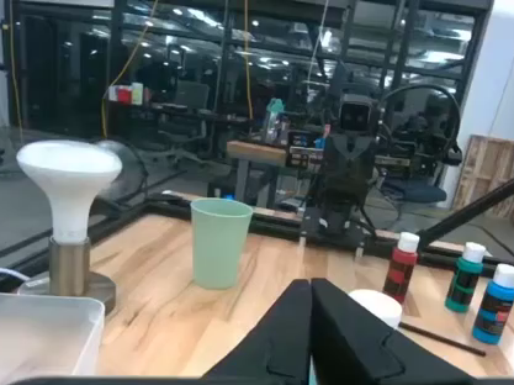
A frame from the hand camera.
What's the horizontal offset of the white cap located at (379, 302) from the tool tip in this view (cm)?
4.1 cm right

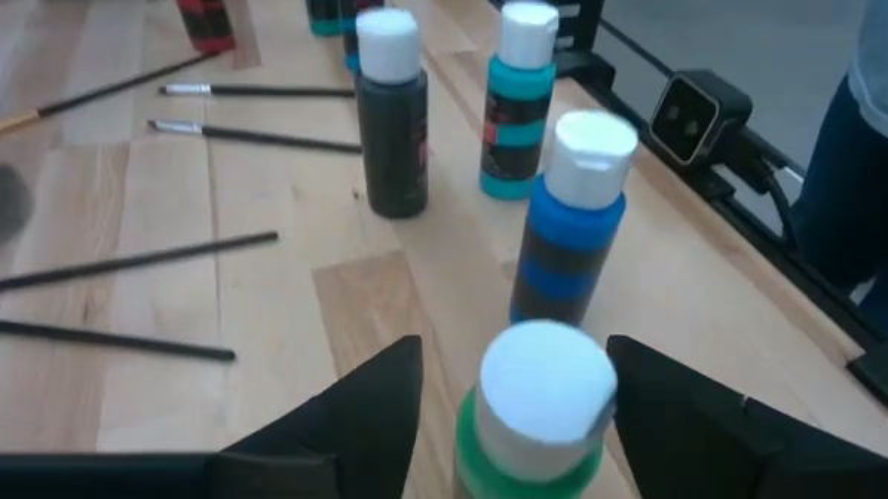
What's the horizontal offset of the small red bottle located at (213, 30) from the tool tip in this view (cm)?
21.8 cm left

